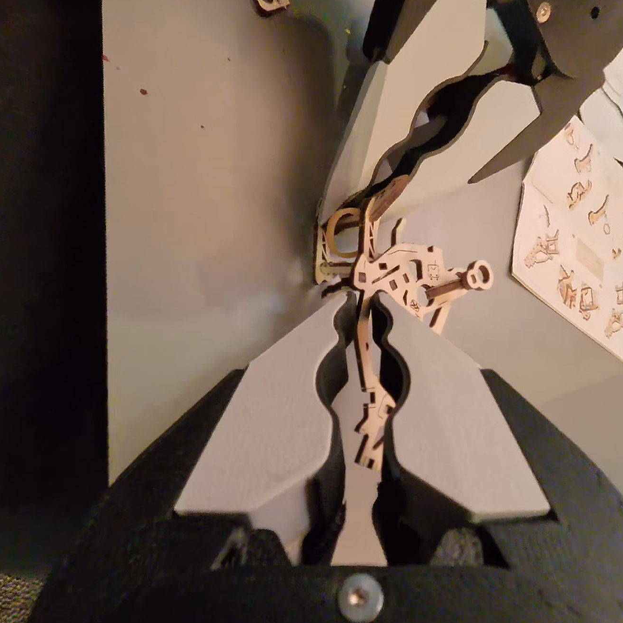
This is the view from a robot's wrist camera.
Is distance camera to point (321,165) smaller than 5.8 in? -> Nope.
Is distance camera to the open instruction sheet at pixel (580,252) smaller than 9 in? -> Nope.
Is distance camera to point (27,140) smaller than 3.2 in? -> Nope.
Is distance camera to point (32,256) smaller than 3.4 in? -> Nope.
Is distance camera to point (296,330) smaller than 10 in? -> Yep.
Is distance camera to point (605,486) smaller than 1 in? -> Nope.
